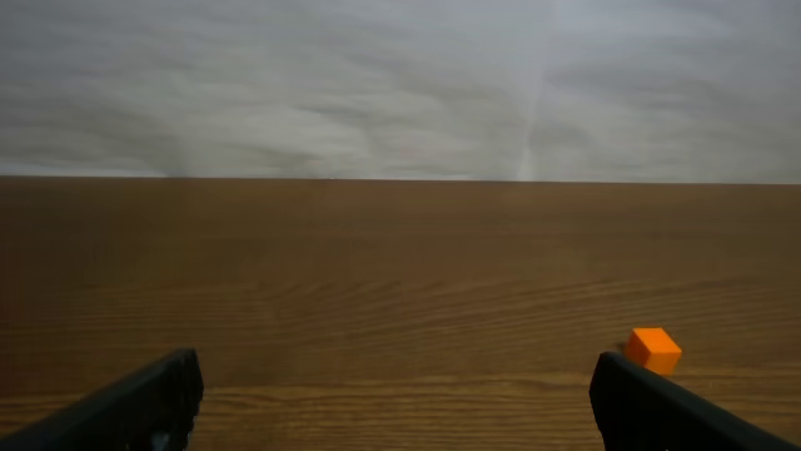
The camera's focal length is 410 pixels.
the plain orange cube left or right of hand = right
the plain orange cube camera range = 31.7 centimeters
